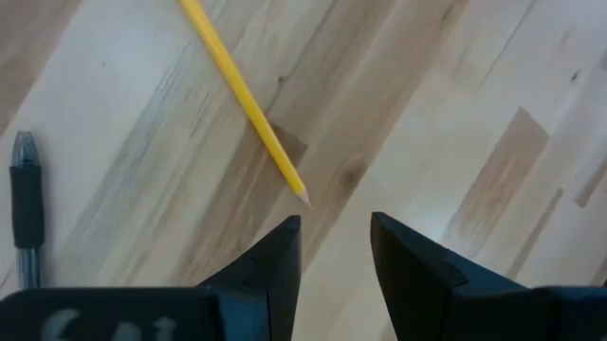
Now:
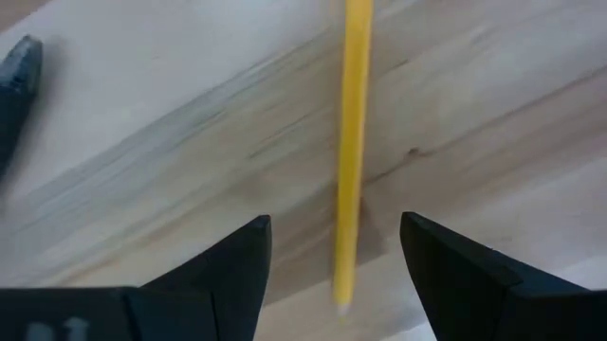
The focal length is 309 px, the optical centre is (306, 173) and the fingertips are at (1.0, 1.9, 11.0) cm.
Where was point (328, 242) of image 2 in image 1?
[270, 161]
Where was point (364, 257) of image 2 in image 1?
[296, 159]
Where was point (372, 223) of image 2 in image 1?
[286, 133]
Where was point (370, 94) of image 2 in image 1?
[236, 61]
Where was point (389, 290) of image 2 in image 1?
[325, 169]
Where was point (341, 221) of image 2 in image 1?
[268, 145]
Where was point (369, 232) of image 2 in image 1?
[288, 140]
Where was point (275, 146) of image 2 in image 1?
[202, 120]
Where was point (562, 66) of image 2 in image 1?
out of view
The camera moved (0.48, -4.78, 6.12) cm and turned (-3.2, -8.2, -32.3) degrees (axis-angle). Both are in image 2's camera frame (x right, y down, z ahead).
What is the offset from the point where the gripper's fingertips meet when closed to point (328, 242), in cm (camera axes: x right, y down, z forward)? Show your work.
Match in image 1: (270, 161)
Lens distortion: small
With the camera's turn undone = (270, 161) rotated by (3.2, 8.2, 32.3) degrees = (329, 139)
Parallax in y = 139 - 242 = -103 px
Pixels from centre = 139 - 173 = -34 px
Depth = (focal length * move down - pixels from centre * move ahead) / parallax = (309 * (-4.78) - (-34) * 6.12) / (-103) = (-1477.02 - (-208.08)) / (-103) = -1268.94 / (-103) = 12.3 cm
Right of the camera = (x - centre x) * depth / focal length = (328 - 306) * 12.3 / 309 = 0.9 cm
Down from the camera = (y - centre y) * depth / focal length = (242 - 173) * 12.3 / 309 = 2.7 cm
Offset = (right, down, depth) - fingertips = (0.9, 2.7, 12.3) - (1.0, 1.9, 11.0) = (-0.1, 0.8, 1.3) cm
Would the fingertips close on that exact spot? maybe
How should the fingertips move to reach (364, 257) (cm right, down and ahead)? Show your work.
Match in image 1: (296, 159)
Lens distortion: small
With the camera's turn undone = (296, 159) rotated by (3.2, 8.2, 32.3) degrees = (352, 151)
Parallax in y = 151 - 257 = -106 px
Pixels from centre = 151 - 173 = -22 px
Depth = (focal length * move down - pixels from centre * move ahead) / parallax = (309 * (-4.78) - (-22) * 6.12) / (-106) = (-1477.02 - (-134.64)) / (-106) = -1342.38 / (-106) = 12.7 cm
Right of the camera = (x - centre x) * depth / focal length = (364 - 306) * 12.7 / 309 = 2.4 cm
Down from the camera = (y - centre y) * depth / focal length = (257 - 173) * 12.7 / 309 = 3.5 cm
Offset = (right, down, depth) - fingertips = (2.4, 3.5, 12.7) - (1.0, 1.9, 11.0) = (1.4, 1.6, 1.7) cm
Would the fingertips close on that exact spot? no
